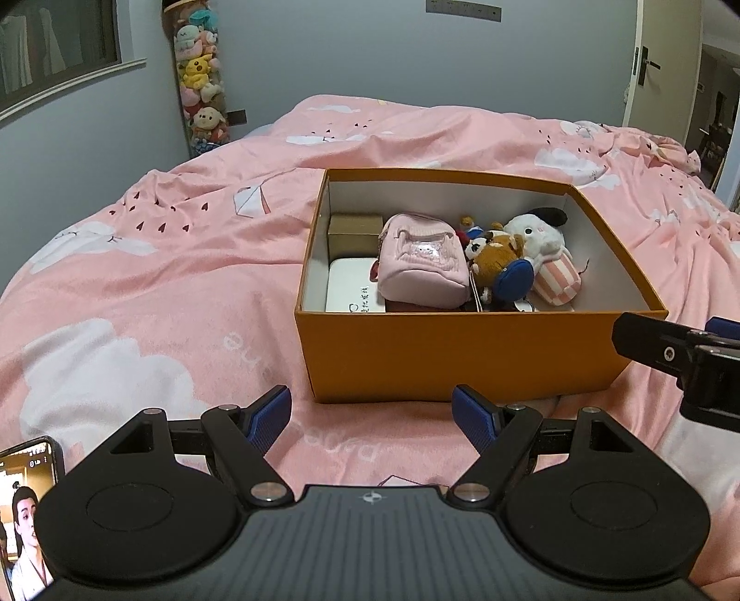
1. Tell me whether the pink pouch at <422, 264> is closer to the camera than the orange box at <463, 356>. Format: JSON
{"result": false}
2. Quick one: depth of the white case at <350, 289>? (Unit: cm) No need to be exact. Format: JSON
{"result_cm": 34}
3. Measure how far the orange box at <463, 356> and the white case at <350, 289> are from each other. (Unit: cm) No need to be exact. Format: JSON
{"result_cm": 15}
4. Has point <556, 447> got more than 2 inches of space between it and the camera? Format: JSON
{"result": true}
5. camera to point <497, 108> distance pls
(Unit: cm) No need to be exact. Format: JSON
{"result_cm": 165}
